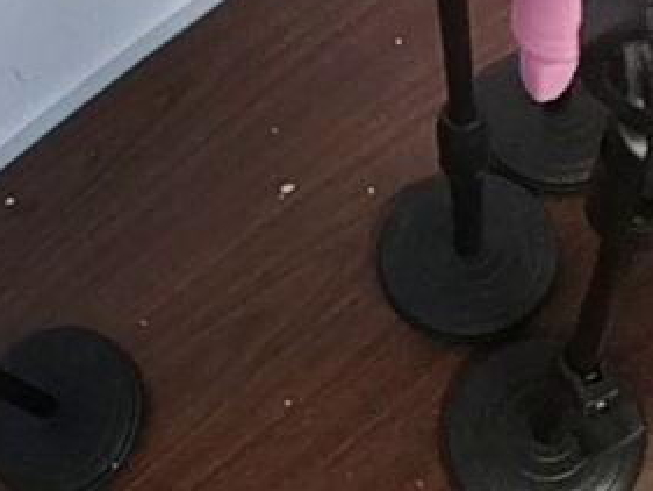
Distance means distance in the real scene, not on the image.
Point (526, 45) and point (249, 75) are 0.319 m apart.
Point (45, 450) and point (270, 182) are 0.225 m apart.
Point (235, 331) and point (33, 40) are 0.278 m apart.
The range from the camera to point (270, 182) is 0.516 m.
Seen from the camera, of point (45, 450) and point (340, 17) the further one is point (340, 17).
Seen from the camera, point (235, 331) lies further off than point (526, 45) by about 0.203 m.
